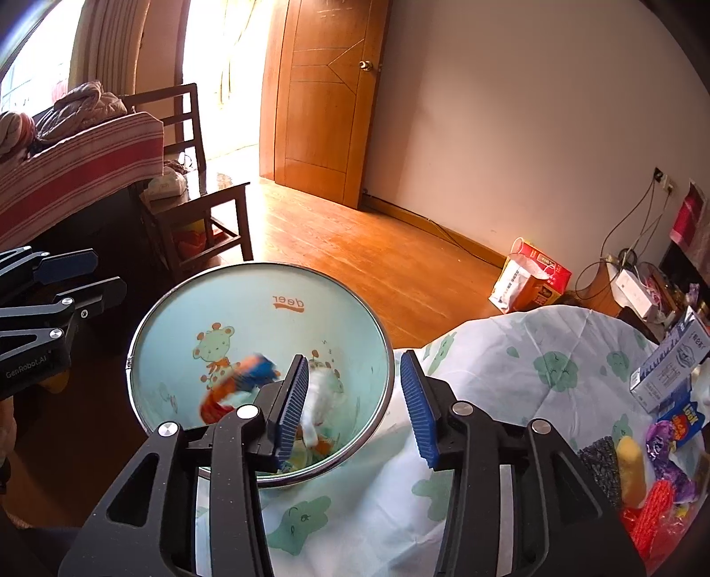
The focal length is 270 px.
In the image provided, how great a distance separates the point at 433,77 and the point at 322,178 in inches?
40.42

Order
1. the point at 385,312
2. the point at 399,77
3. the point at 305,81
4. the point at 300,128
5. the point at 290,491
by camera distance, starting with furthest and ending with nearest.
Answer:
the point at 300,128, the point at 305,81, the point at 399,77, the point at 385,312, the point at 290,491

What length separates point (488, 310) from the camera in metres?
1.209

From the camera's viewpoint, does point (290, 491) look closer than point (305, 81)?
Yes

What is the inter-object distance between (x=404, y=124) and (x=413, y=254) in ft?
2.620

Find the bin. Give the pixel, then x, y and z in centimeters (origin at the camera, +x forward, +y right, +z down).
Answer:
[186, 310], at (24.8, -17.2, 2.1)

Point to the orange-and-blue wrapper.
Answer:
[234,386]

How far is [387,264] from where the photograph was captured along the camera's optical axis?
54.04 inches

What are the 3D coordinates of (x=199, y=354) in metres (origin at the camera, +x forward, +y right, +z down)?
(0.284, -0.181, 0.075)

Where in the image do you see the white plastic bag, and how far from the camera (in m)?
(321,397), 0.355 m

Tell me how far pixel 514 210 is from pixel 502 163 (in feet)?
0.908

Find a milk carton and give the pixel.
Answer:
[674, 360]

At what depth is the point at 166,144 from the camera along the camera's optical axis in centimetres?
116.2

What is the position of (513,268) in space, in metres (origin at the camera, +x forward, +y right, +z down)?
(1.108, 0.751, -0.104)

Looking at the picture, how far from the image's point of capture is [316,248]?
1.405m

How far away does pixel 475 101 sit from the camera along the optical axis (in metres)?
1.108

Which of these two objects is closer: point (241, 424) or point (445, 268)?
point (241, 424)

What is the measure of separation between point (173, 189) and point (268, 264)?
2.542 ft

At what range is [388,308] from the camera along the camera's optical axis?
1.143 metres

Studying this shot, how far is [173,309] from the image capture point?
23.0cm

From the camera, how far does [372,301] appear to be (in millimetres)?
1167
